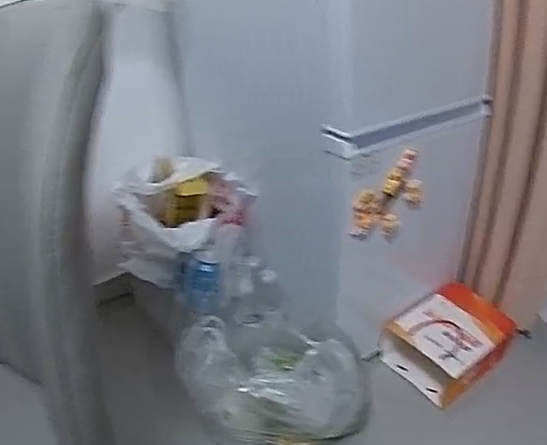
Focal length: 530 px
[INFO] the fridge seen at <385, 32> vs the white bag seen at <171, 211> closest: the fridge
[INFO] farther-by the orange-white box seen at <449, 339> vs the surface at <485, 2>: 17.8 cm
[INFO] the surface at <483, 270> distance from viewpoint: 124.6 cm
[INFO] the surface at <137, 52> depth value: 115.0 cm
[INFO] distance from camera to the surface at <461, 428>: 103.2 cm
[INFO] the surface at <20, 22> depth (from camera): 47.5 cm
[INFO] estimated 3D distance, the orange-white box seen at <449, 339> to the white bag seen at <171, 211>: 68.5 cm
